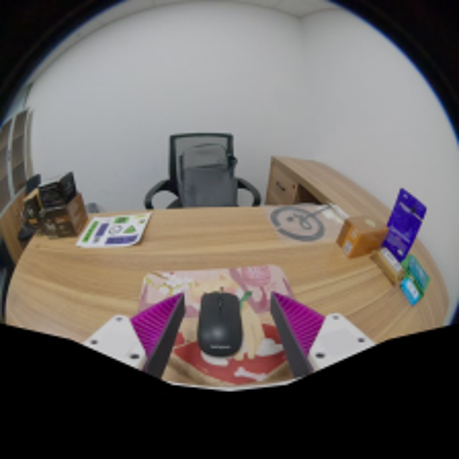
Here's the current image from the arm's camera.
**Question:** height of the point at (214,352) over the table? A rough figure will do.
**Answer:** 2 cm.

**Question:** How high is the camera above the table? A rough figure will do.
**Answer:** 25 cm.

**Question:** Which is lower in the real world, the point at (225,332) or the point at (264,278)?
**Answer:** The point at (264,278).

